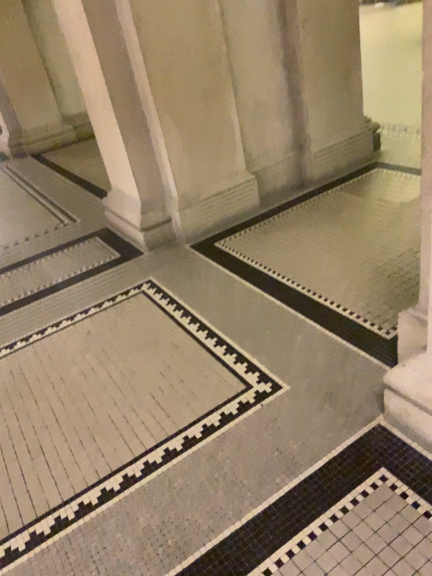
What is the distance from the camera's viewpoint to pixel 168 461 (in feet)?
5.35

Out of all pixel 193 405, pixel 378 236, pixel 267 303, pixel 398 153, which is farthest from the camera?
pixel 398 153

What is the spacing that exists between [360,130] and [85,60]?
2.01 metres

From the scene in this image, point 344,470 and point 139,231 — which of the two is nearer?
point 344,470

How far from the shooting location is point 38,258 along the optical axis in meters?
3.44

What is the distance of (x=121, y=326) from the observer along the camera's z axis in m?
2.43

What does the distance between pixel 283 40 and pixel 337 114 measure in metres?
0.67

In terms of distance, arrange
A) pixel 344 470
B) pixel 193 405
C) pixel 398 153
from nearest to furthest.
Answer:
pixel 344 470, pixel 193 405, pixel 398 153

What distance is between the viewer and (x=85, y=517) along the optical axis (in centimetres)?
151

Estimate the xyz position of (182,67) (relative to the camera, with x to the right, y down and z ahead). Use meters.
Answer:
(-0.19, -1.22, 2.72)

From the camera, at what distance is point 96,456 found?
1.71 metres

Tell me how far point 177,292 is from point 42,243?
160 cm

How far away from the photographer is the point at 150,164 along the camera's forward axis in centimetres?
296

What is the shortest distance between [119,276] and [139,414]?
124 cm

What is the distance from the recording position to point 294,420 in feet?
5.51

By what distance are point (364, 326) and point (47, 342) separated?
1.56 m

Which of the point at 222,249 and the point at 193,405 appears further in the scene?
the point at 222,249

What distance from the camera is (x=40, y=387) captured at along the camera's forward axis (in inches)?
83.9

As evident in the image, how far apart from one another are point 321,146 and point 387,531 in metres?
2.74

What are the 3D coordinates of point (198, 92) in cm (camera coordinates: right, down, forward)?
(-10, -112, 282)

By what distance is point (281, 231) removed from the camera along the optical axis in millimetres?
3023

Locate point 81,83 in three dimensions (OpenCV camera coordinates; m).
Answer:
(-0.84, -1.25, 3.02)
